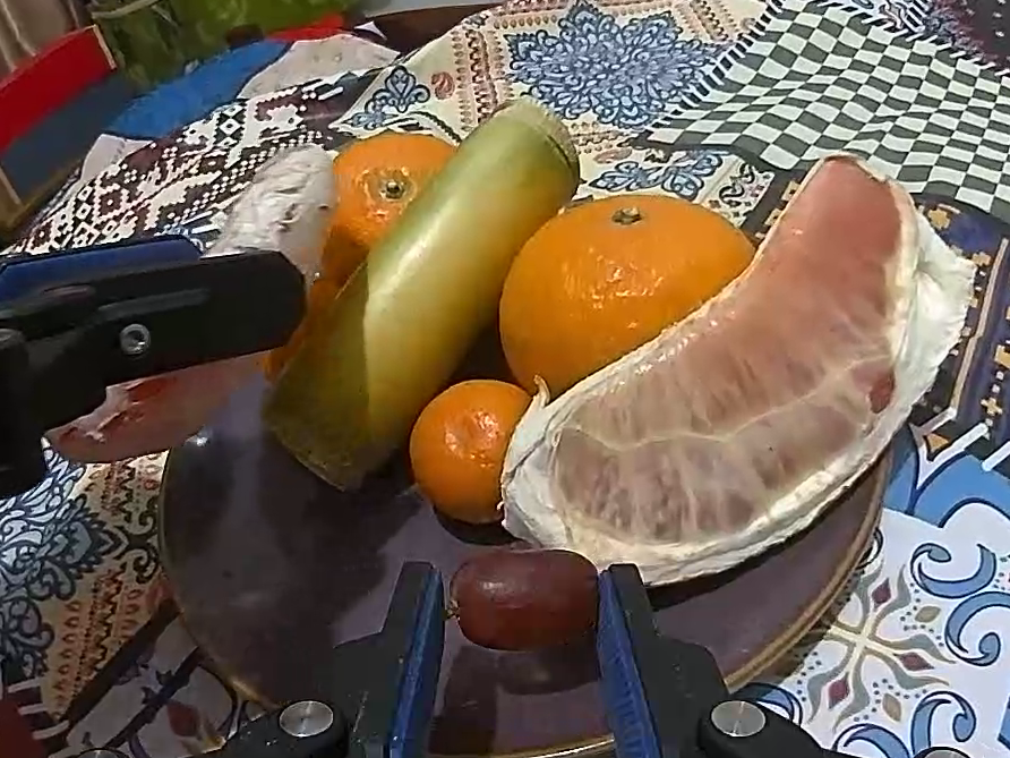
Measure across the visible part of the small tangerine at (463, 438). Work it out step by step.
Physical span: about 3.3 cm
Endpoints: (442, 516), (480, 380)
Span in pixels = sqrt((480 - 442)^2 + (516 - 380)^2) = 141 px
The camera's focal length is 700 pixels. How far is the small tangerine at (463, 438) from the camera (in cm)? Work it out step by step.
Depth = focal length * physical span / span in pixels = 700 * 3.3 / 141 = 16.4 cm
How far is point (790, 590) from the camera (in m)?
0.13
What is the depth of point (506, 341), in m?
0.17
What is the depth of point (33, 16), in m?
1.23
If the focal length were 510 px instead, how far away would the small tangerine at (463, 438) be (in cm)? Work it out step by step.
Depth = focal length * physical span / span in pixels = 510 * 3.3 / 141 = 11.9 cm
